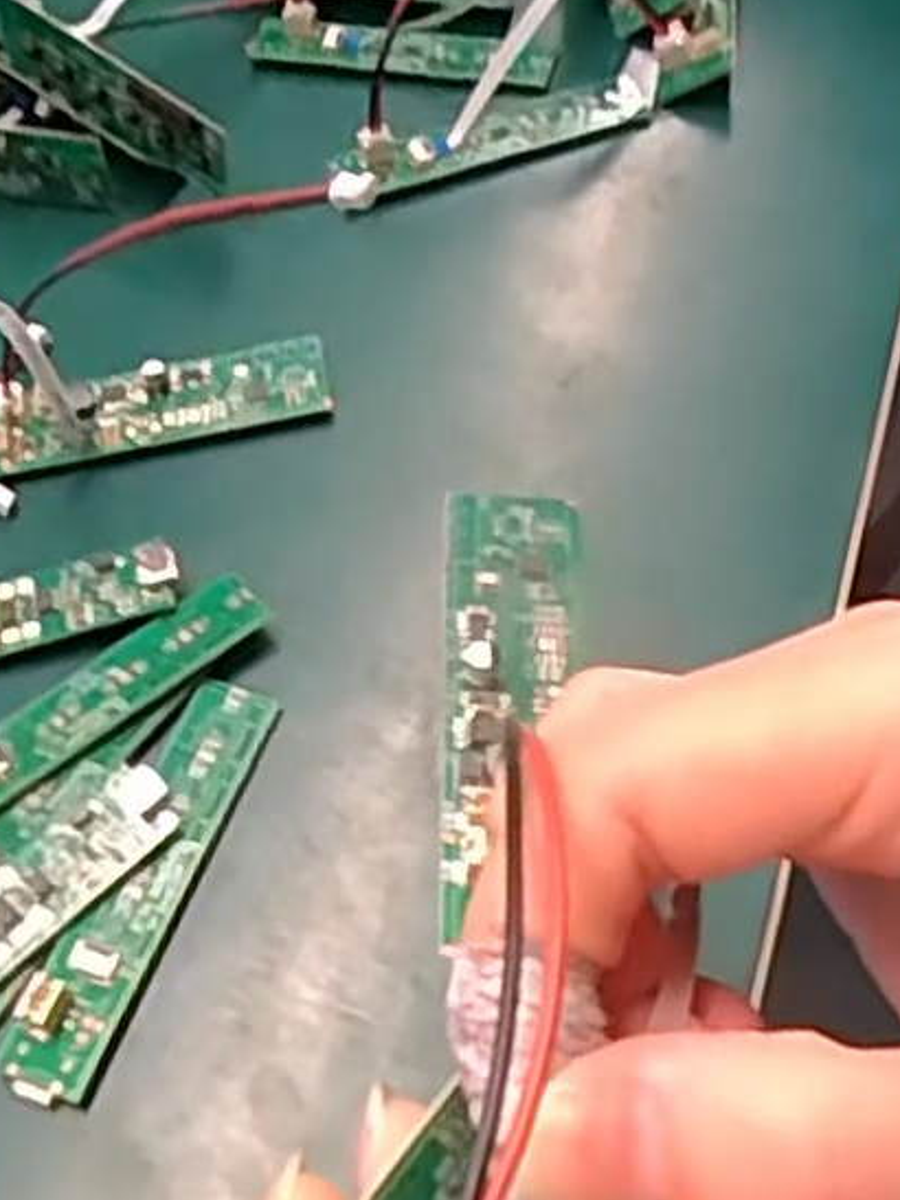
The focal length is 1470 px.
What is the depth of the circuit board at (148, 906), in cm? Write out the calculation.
Edge pixels: (237, 684), (26, 1101)
Actual size ≈ 8.7 cm
Size in pixels = √((237 − 26)² + (1101 − 684)²) = 467 px
Distance = focal length × actual size / size in pixels = 1470 × 8.7 / 467 = 27.4 cm
